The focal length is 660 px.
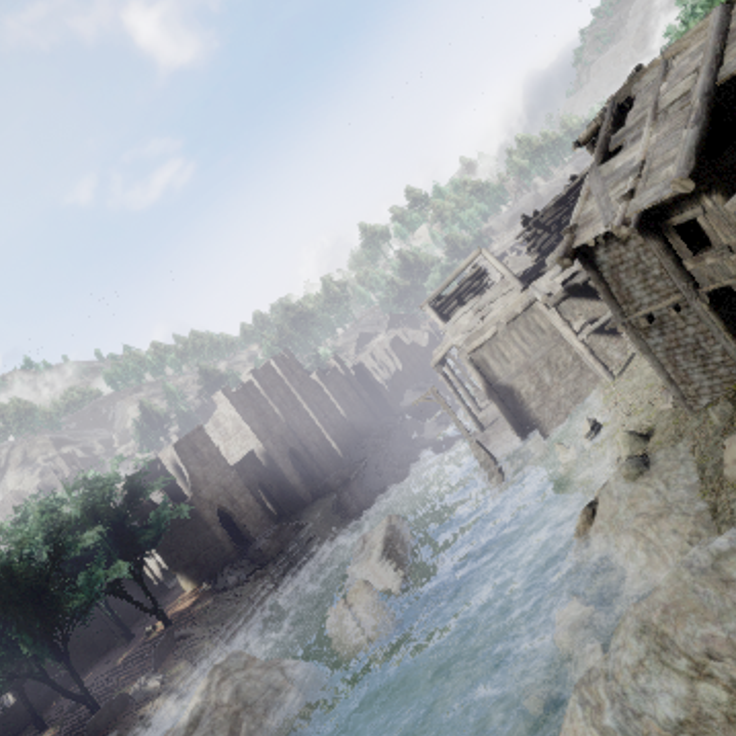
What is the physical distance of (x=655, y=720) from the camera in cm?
913

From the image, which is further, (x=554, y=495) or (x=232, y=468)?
(x=232, y=468)

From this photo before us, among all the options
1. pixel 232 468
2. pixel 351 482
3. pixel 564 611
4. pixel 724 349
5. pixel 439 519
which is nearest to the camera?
pixel 564 611

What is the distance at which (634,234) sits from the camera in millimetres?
19741

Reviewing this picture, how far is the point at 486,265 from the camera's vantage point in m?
72.3

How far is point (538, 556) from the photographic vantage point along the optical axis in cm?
2381

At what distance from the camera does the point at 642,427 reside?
82.7ft

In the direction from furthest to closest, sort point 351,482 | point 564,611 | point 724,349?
point 351,482 > point 724,349 > point 564,611

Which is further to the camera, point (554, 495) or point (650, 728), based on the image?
point (554, 495)

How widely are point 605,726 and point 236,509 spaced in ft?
145

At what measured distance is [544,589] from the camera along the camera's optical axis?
2140 cm

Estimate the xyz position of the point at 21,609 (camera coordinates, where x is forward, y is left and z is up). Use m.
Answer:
(32.69, 17.96, -12.49)

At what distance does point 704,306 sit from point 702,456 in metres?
4.10

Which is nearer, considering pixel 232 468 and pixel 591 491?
pixel 591 491

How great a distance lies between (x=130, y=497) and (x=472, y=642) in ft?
93.7

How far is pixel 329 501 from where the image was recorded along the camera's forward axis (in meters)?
56.6

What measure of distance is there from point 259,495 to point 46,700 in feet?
69.7

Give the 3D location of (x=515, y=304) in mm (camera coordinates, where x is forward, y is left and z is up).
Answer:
(36247, -7692, 3465)

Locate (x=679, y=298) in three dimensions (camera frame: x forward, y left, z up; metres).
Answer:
(19.74, -8.69, 2.02)

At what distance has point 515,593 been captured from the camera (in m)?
22.8

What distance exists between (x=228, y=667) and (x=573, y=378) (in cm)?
2237

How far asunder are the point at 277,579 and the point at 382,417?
34.1 metres

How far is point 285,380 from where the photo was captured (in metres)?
65.4
